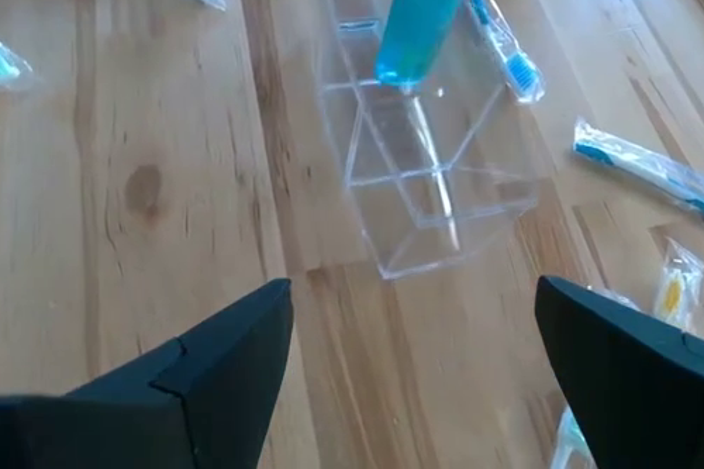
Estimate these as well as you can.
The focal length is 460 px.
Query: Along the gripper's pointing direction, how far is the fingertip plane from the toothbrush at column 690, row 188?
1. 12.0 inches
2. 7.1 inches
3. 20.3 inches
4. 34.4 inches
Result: 2
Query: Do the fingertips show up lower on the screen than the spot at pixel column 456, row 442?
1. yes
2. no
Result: 2
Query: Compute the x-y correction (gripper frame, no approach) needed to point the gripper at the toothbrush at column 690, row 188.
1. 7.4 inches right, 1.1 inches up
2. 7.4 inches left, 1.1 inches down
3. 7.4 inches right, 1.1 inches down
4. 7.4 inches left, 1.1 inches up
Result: 3
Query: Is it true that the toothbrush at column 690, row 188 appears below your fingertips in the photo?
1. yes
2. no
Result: 2
